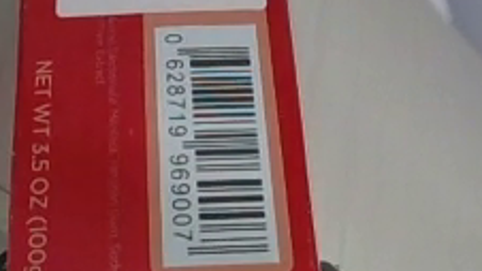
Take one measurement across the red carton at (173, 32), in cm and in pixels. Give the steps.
Physical size ≈ 4.5 cm
Endpoints: (22, 32), (288, 32)
Size in the image = 288 - 22 = 266 px
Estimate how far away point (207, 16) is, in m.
0.144
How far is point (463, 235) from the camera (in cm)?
32.1
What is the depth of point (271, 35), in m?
0.143
